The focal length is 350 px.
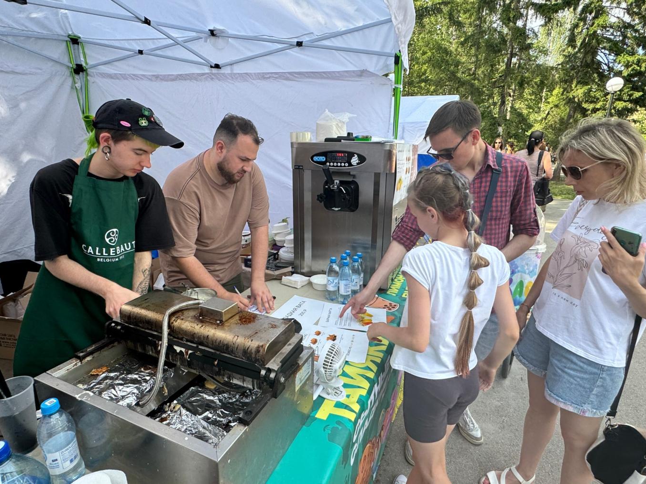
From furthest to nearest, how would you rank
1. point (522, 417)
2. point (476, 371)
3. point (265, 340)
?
point (522, 417) → point (476, 371) → point (265, 340)

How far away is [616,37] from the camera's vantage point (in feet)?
47.6

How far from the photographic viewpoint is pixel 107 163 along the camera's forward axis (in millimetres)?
1440

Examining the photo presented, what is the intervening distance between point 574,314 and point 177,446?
1.51 metres

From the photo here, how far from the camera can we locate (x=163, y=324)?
1.00 metres

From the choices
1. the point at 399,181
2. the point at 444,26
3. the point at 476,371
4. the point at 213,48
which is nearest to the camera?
the point at 476,371

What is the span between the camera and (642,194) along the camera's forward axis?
131cm

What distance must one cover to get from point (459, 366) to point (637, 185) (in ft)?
3.09

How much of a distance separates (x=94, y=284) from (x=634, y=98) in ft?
66.1

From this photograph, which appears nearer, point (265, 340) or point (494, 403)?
point (265, 340)

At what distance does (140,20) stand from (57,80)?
1.68 metres

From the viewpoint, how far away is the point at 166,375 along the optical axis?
112 centimetres

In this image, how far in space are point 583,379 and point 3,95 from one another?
17.9 ft

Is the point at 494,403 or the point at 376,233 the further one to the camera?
the point at 494,403

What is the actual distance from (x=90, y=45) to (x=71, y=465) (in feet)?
17.1

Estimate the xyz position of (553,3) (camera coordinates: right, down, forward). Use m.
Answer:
(9.17, -9.48, 14.01)

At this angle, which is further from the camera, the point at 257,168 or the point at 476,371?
the point at 257,168

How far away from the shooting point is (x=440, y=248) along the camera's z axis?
4.06ft

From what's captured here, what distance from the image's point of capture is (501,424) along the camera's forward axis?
2.54 meters

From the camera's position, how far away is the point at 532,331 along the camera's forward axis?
1.68 meters

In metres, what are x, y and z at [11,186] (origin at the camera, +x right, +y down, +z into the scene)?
(-3.49, -0.62, 3.94)

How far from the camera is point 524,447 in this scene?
1.89 meters

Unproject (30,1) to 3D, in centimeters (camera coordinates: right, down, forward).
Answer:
(-256, -211, 308)
